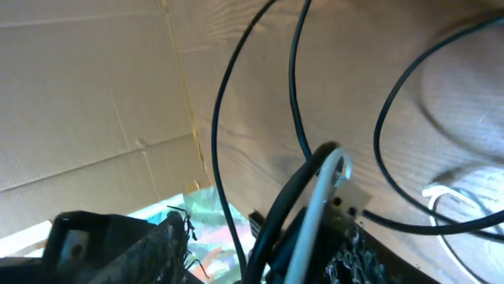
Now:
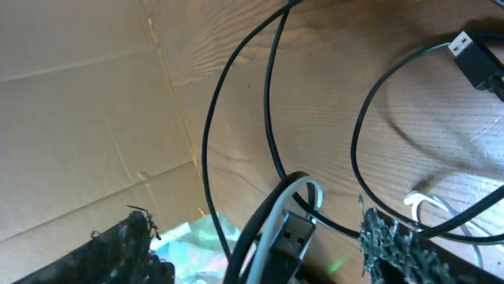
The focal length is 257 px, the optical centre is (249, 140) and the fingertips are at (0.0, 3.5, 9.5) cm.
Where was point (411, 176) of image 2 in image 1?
[434, 167]
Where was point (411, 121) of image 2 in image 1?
[446, 108]
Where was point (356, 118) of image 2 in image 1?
[383, 101]
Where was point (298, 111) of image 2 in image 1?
[316, 88]
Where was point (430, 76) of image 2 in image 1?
[481, 57]
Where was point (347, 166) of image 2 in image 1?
[362, 151]
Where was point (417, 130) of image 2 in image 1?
[452, 118]
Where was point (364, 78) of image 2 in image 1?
[399, 56]
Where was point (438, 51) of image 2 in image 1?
[497, 28]
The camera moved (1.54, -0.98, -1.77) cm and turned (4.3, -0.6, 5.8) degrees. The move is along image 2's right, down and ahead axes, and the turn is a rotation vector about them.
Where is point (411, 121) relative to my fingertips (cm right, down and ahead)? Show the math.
In image 1: (446, 108)
Lens distortion: small
With the camera's turn undone = (446, 108) rotated by (-4.3, 0.6, -5.8) degrees = (445, 107)
Shift in x = 445 − 411 = 34 px
Pixels from centre = 445 − 249 = 196 px
Depth = (focal length × move right − pixels from centre × move ahead) ÷ shift = (257 × 1.54 − 196 × (-1.77)) ÷ 34 = (395.78 − (-346.92)) ÷ 34 = 742.7 ÷ 34 = 21.8 cm
Right of the camera ≈ 13.9 cm
Down from the camera ≈ -1.6 cm
From the fingertips = (right, down, depth) − fingertips = (13.9, -1.6, 21.8) − (0.0, 3.5, 9.5) = (13.9, -5.1, 12.3) cm
Between the fingers? no
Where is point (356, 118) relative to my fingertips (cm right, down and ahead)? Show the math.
In image 1: (383, 101)
Lens distortion: small
With the camera's turn undone = (383, 101) rotated by (-4.3, 0.6, -5.8) degrees = (381, 107)
Shift in x = 381 − 356 = 25 px
Pixels from centre = 381 − 249 = 132 px
Depth = (focal length × move right − pixels from centre × move ahead) ÷ shift = (257 × 1.54 − 132 × (-1.77)) ÷ 25 = (395.78 − (-233.64)) ÷ 25 = 629.42 ÷ 25 = 25.2 cm
Right of the camera = (x − centre x) × depth ÷ focal length = (356 − 249) × 25.2 ÷ 257 = 10.5 cm
Down from the camera = (y − centre y) × depth ÷ focal length = (118 − 140) × 25.2 ÷ 257 = -2.2 cm
From the fingertips = (right, down, depth) − fingertips = (10.5, -2.2, 25.2) − (0.0, 3.5, 9.5) = (10.5, -5.7, 15.7) cm
Between the fingers? no
